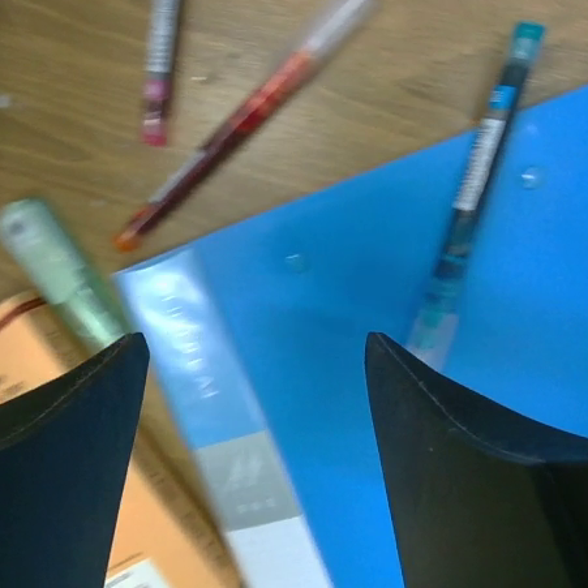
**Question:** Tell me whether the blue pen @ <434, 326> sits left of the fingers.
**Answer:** nope

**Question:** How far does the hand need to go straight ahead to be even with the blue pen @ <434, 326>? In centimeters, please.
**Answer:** 2.5 centimeters

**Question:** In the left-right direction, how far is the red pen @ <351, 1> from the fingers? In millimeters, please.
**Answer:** right by 35 millimeters

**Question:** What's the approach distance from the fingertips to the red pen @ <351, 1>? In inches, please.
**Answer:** 4.5 inches

